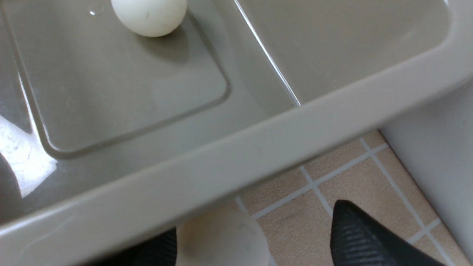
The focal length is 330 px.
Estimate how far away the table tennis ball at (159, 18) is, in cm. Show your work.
Actual span ≈ 3.4 cm
Edges: (118, 18), (183, 18)
Span in pixels = 183 - 118 = 65 px
Distance from the camera = focal length * actual span / span in pixels = 330 * 3.4 / 65 = 17.3 cm
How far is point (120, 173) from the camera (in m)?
0.161
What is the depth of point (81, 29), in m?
0.190
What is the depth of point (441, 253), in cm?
16.7
